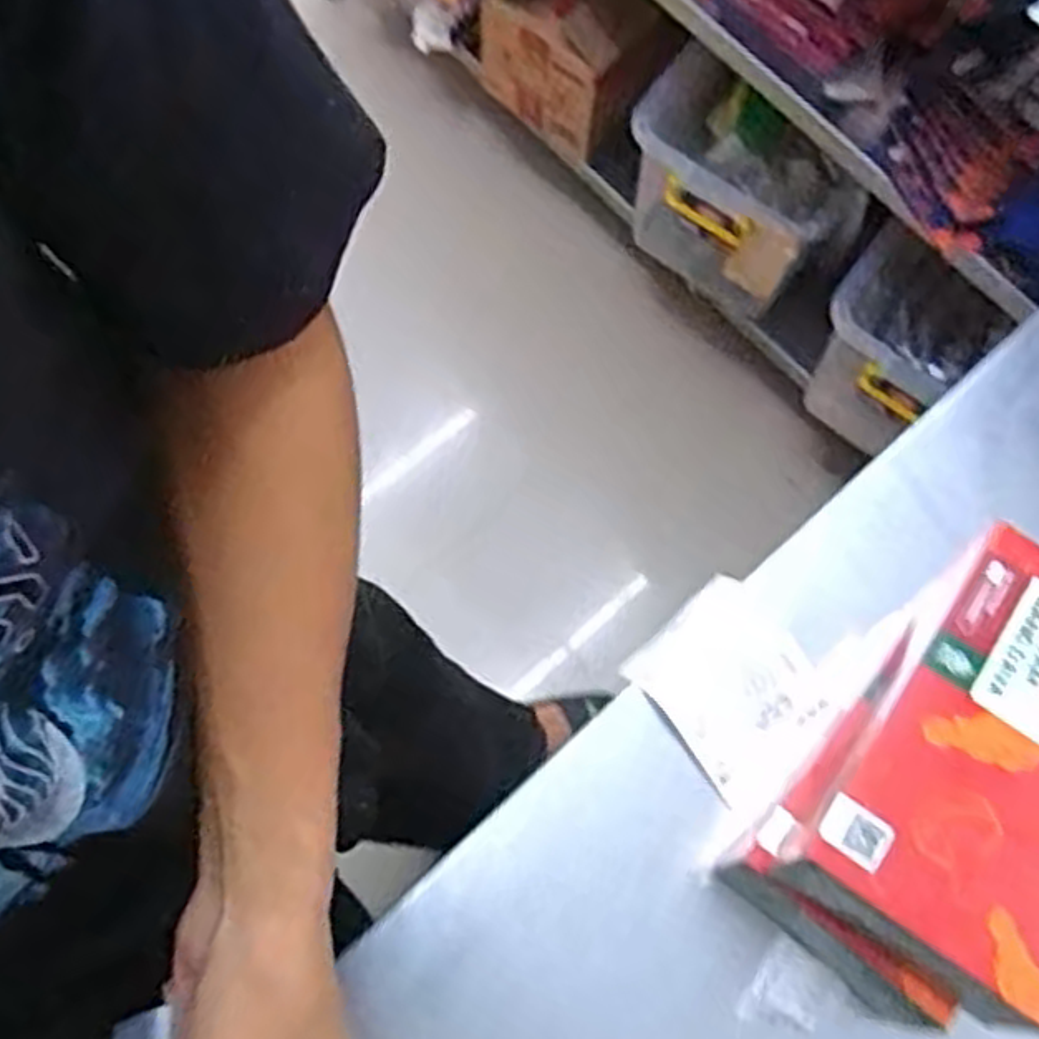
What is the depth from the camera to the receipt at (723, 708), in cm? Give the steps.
Opposite edges: (663, 626), (787, 754)
Actual size parallel to the image plane ~ 9.1 cm
Size in pixels = sqrt((787 - 663)**2 + (754 - 626)**2) = 178 px
Focal length ~ 1020 px
Distance = focal length * actual size / size in pixels = 1020 * 9.1 / 178 = 52.1 cm
